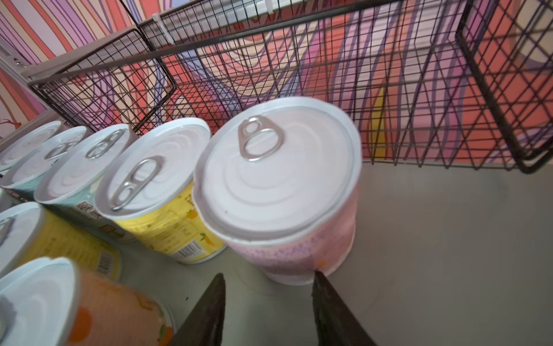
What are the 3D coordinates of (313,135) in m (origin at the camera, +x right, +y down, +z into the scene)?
(0.021, -0.016, 0.086)

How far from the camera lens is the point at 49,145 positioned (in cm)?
19.6

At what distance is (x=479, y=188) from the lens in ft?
0.359

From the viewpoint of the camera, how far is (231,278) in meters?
0.121

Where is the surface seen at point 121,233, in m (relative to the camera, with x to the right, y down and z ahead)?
(-0.111, 0.044, 0.150)

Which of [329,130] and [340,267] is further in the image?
[340,267]

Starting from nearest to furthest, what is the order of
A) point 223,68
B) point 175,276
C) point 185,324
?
point 185,324, point 175,276, point 223,68

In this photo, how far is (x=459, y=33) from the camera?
0.174 m

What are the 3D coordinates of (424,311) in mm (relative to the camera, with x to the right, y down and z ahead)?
(70, 57, 85)

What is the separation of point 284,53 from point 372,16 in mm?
111

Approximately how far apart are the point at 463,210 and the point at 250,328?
12.9 cm

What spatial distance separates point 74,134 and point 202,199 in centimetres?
20.5

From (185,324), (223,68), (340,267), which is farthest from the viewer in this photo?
(223,68)

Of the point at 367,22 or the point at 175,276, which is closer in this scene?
the point at 175,276

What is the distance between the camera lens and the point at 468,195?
10.9 cm

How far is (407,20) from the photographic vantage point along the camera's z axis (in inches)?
8.44

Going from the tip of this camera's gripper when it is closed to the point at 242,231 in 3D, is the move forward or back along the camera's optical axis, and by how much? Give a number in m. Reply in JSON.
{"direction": "back", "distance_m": 0.025}

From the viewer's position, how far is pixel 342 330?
6.1cm

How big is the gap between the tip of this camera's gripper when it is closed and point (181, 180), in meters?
0.063

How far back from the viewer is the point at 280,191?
0.074 m

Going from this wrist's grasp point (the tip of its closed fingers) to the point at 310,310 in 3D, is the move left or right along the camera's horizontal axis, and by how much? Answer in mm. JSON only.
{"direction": "right", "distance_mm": 24}

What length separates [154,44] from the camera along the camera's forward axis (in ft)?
0.918

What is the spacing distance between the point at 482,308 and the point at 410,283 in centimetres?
2.4

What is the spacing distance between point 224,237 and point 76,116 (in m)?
0.251

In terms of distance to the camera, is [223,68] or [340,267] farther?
[223,68]

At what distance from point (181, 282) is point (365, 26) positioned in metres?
0.307

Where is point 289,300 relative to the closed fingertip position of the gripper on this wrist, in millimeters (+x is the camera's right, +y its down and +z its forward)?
(14, 13, 9)
